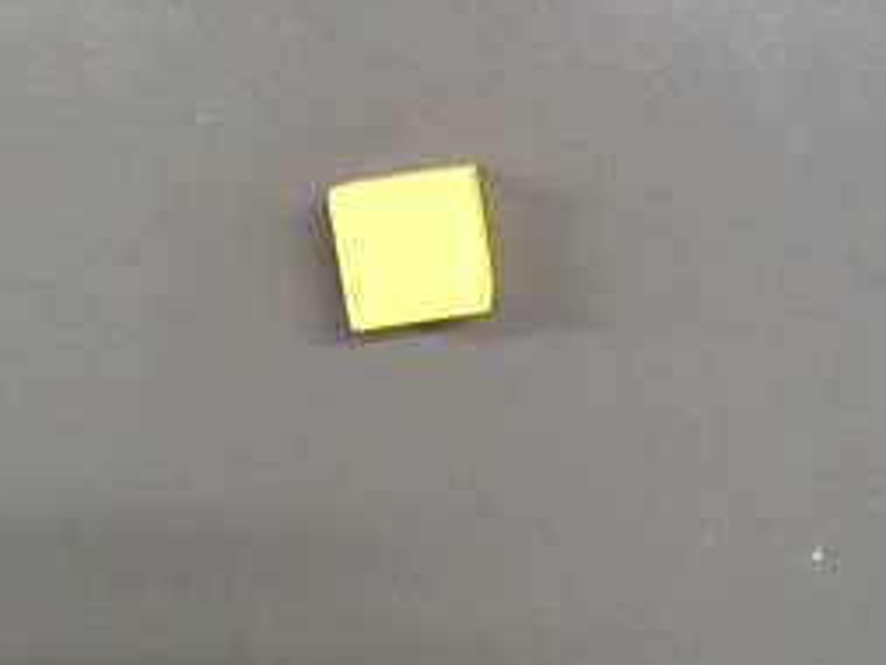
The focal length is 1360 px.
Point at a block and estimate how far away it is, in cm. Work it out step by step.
Position in the image: (404, 229)
Opposite edges: (400, 172), (423, 321)
Size in pixels = sqrt((423 - 400)^2 + (321 - 172)^2) = 151 px
Actual size ≈ 5.1 cm
Distance = focal length * actual size / size in pixels = 1360 * 5.1 / 151 = 45.9 cm
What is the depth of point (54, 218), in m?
0.51
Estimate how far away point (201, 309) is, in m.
0.52
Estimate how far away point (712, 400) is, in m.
0.51
